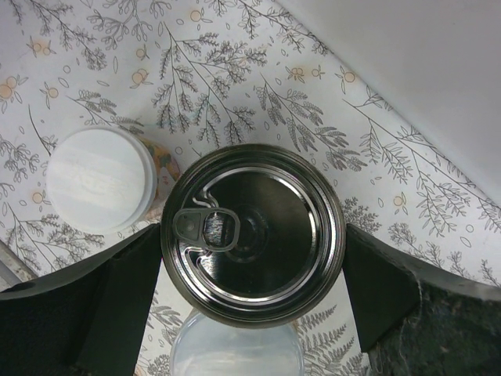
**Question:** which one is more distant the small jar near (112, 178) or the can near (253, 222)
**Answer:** the small jar

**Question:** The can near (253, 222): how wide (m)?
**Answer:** 0.082 m

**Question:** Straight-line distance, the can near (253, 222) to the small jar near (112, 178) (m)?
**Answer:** 0.095 m

